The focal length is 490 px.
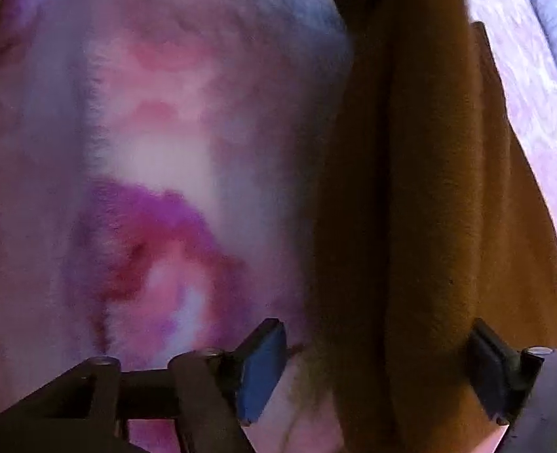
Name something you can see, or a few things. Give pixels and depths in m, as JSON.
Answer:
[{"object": "sweater", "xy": [441, 177], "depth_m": 0.131}, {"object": "pink floral fleece blanket", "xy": [147, 151], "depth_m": 0.157}]

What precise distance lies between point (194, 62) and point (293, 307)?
0.327 ft

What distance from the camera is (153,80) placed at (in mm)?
166

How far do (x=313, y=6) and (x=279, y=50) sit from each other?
4.8 centimetres

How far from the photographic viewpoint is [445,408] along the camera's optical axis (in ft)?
0.39

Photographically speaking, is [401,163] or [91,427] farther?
[401,163]

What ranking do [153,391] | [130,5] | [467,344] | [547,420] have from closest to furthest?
[547,420] < [153,391] < [467,344] < [130,5]

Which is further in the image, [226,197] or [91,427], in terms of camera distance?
[226,197]

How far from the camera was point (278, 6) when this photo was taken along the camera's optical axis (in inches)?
8.57

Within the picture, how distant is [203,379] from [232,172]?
101 mm

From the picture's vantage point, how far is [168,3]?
17.8 cm

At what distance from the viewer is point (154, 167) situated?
157mm

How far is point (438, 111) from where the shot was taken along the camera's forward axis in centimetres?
13.2

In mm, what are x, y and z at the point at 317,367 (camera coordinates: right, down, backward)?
(13, 51, -172)

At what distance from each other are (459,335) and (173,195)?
99 millimetres

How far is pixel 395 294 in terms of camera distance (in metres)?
0.13

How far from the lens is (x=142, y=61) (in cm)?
16.5

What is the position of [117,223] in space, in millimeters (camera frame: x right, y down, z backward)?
(-50, -1, -145)
